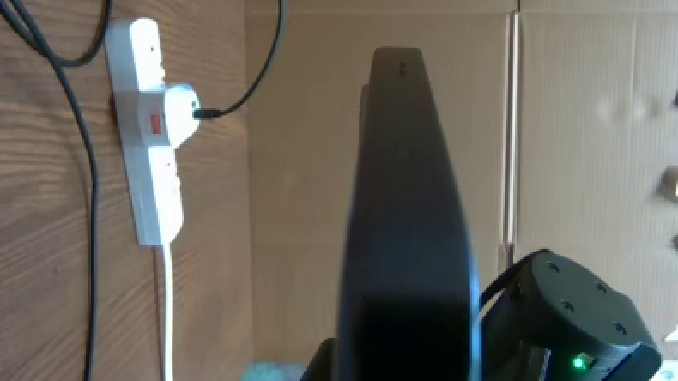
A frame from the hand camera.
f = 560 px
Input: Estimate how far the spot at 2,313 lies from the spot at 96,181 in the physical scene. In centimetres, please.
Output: 13 centimetres
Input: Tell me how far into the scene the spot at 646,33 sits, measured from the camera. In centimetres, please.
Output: 85 centimetres
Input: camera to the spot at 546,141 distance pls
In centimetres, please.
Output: 89 centimetres
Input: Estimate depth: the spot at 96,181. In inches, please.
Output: 17 inches
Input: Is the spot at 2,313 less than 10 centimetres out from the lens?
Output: no
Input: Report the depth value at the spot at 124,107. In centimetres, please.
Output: 48 centimetres
